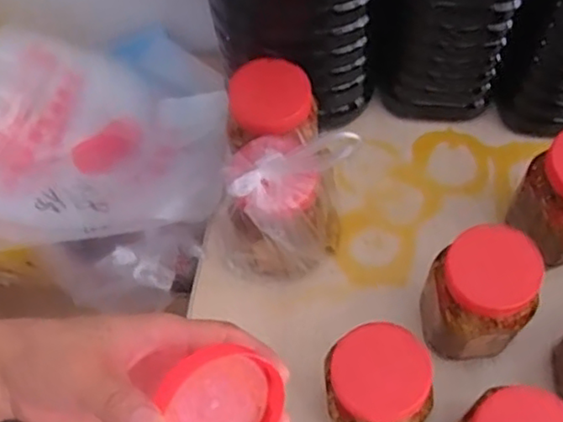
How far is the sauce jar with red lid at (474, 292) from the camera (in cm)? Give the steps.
Edges: (481, 224), (481, 359)
Real size ≈ 11.0 cm
Size in the image = 359 − 224 = 135 px
Focal length ≈ 650 px
Distance from the camera = focal length × real size ÷ size in the image = 650 × 11.0 ÷ 135 = 53.0 cm
